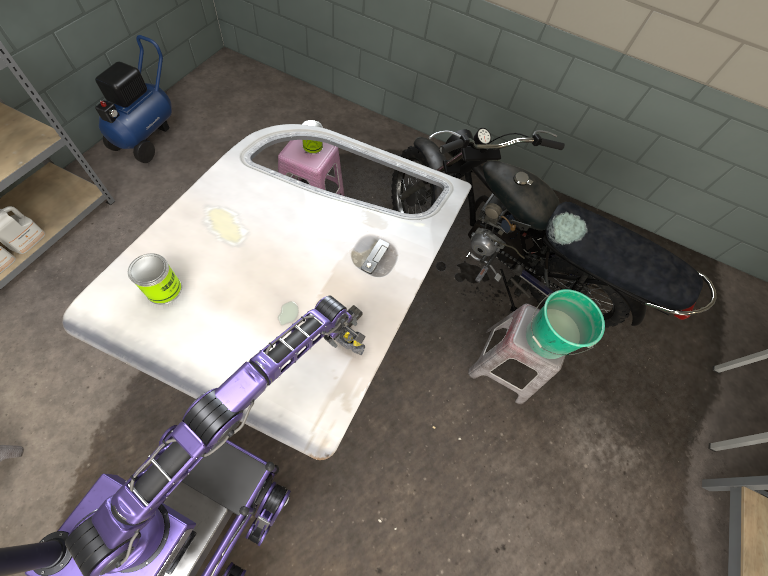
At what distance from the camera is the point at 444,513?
1888mm

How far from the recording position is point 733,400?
2.348 meters

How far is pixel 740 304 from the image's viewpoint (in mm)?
2695

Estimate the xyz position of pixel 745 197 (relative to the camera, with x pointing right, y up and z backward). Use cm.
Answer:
(223.1, 55.9, -244.1)

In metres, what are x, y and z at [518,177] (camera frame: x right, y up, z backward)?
(0.624, 0.513, -1.836)

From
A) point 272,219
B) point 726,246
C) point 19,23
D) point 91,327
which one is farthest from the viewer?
point 726,246

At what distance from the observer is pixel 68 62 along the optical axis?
2.318m

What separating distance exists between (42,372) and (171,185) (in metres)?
1.304

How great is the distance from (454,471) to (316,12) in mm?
3049

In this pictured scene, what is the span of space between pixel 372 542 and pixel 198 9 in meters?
3.695

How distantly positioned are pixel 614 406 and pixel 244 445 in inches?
79.29

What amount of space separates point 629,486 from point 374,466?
132.9cm

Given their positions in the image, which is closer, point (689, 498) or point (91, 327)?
point (91, 327)

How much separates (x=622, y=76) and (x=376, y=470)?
252.4 centimetres

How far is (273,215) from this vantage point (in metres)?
1.555

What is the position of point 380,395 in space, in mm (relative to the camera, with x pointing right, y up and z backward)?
(-19, -576, -2118)

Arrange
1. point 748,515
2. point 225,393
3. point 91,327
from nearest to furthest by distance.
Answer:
point 225,393
point 91,327
point 748,515

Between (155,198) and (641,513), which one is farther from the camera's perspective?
(155,198)

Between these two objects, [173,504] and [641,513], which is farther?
[641,513]

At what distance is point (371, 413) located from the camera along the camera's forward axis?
2068mm

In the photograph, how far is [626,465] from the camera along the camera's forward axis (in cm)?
209.5

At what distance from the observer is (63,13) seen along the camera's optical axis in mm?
2186

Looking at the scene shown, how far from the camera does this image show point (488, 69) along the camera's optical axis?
2531 millimetres
